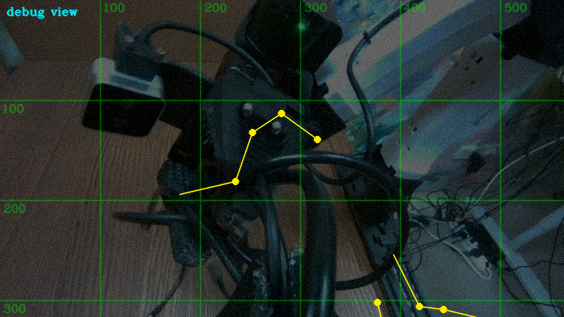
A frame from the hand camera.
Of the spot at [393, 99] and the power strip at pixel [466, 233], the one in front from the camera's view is the spot at [393, 99].
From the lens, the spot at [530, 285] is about 137 centimeters away.
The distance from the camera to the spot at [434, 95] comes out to 35 centimeters.
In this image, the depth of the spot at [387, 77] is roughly 28 centimeters.
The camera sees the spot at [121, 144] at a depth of 60 centimeters.
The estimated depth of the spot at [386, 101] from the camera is 113 centimeters.
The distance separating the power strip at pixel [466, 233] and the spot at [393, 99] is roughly 94 centimeters.
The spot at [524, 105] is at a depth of 126 centimeters.
